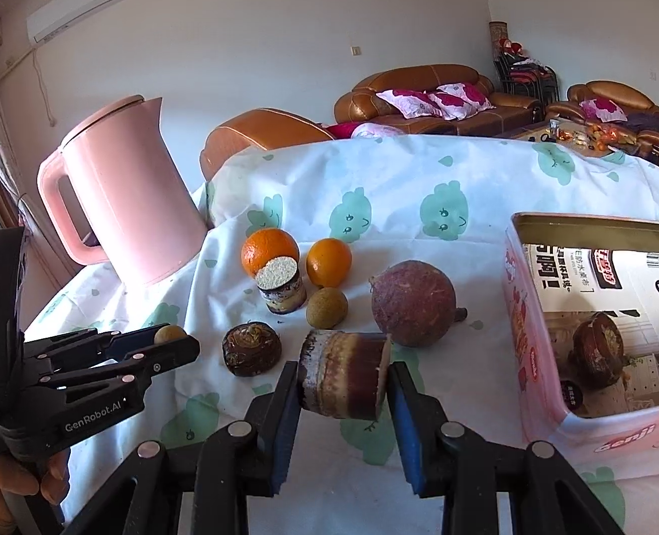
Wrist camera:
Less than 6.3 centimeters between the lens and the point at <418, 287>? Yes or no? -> No.
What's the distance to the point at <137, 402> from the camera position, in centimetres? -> Around 11.8 centimeters.
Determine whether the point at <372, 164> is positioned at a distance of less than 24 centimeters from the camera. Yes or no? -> No.
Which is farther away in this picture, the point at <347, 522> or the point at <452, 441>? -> The point at <347, 522>.
